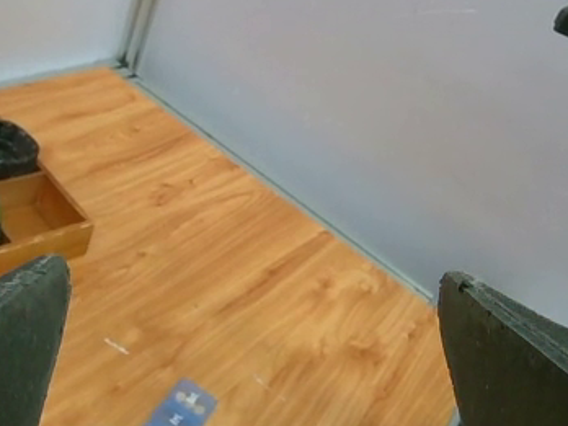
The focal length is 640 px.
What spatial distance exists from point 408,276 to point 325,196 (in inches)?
6.78

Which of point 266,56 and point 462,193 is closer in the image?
point 462,193

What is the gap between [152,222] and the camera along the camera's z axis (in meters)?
0.755

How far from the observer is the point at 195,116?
3.494 ft

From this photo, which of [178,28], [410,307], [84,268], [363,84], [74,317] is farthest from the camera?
[178,28]

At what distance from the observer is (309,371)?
675 millimetres

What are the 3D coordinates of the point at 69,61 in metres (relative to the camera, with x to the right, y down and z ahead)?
(-0.337, -0.238, 0.979)

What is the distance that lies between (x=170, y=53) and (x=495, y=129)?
53.5cm

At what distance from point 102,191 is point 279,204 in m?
0.249

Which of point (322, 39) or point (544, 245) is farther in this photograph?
point (322, 39)

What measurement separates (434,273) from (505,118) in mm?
249

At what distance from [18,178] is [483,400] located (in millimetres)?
619

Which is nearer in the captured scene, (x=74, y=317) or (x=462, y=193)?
(x=74, y=317)

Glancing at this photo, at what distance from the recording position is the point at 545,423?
0.310 ft

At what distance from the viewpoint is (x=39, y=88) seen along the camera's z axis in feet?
2.876

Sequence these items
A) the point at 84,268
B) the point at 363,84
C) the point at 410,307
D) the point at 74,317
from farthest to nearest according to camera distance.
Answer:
the point at 363,84 → the point at 410,307 → the point at 84,268 → the point at 74,317

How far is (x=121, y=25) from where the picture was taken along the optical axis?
1032mm

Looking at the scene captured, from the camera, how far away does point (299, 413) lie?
2.057 feet

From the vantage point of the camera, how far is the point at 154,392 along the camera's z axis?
0.579m

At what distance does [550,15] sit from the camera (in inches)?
29.39

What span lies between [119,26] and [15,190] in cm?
46.9

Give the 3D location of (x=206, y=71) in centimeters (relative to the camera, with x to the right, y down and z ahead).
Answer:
(-12.6, -23.0, 102.2)

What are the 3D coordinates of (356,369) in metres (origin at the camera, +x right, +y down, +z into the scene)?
(0.078, 0.171, 0.705)
